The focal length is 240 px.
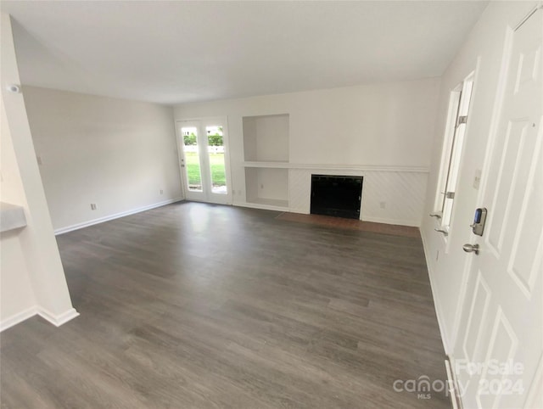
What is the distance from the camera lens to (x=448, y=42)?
2369 mm

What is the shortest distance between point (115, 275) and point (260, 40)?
2.97 m

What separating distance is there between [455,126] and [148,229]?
464 centimetres

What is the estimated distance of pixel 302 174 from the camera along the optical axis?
501 centimetres

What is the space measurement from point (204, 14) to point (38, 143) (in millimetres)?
3828

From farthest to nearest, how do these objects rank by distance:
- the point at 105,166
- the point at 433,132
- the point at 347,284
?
1. the point at 105,166
2. the point at 433,132
3. the point at 347,284

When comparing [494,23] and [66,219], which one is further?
[66,219]

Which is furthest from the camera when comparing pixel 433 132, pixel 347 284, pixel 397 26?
pixel 433 132

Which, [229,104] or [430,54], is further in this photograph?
[229,104]

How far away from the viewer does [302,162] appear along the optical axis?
497 centimetres

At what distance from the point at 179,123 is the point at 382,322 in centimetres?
610

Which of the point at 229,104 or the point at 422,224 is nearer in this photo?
the point at 422,224

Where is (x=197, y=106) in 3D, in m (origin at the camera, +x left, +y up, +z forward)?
(1.79, 2.36, 5.79)

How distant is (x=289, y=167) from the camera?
16.7ft

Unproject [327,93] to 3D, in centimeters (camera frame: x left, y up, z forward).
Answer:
(-104, 204, 444)

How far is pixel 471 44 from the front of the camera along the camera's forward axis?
6.63 feet

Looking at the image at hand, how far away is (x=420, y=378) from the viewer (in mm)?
1525

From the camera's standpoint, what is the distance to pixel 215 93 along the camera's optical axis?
4641mm

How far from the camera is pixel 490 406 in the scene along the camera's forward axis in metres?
1.00

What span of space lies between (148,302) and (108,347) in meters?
0.53

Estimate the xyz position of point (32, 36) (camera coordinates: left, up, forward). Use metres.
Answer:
(2.09, 1.47, 2.11)

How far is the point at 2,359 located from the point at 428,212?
4643 mm

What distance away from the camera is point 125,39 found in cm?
219
